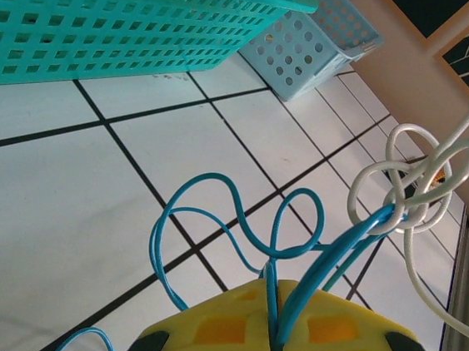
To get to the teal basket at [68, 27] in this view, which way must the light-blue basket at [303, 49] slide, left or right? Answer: left
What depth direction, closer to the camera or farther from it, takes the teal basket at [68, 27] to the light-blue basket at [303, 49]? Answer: farther
